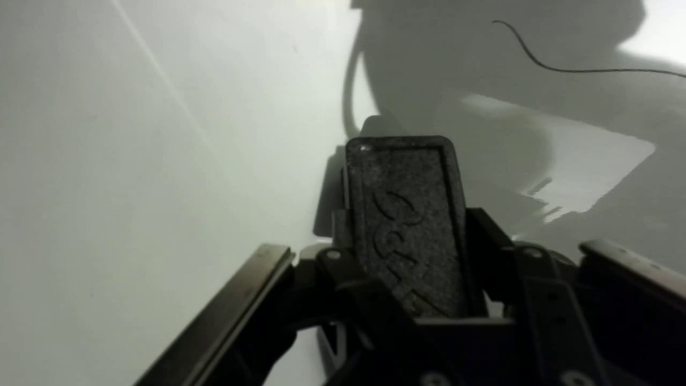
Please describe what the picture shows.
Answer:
The picture shows a dark rectangular object with raised markings between the black jaws of a gripper, above a pale surface with shadows and a thin dark strand or wire at the upper right.
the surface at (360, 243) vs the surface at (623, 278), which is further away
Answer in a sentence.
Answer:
Given the surface at (360, 243) and the surface at (623, 278), the farther one from the lens is the surface at (360, 243).
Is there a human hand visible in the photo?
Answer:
No, there is not.
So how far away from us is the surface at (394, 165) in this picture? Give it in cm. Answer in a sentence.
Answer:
The surface at (394, 165) has a depth from the camera of 16.2 cm.
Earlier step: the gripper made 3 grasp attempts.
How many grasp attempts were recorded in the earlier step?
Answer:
3 grasp attempts.
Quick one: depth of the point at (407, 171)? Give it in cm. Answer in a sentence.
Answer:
The distance between the lens and the point at (407, 171) is 16.1 cm.
